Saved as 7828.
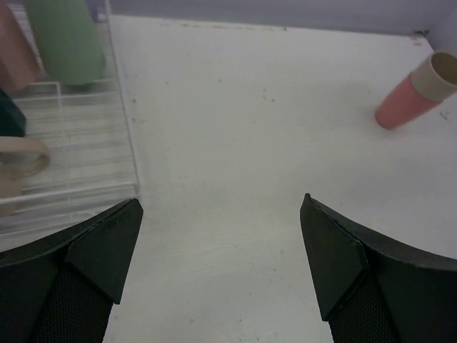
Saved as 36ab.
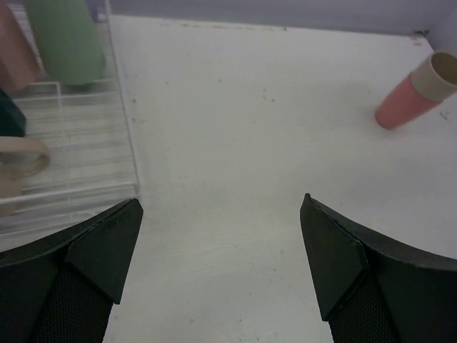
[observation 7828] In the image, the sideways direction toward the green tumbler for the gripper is left.
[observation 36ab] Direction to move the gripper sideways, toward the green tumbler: left.
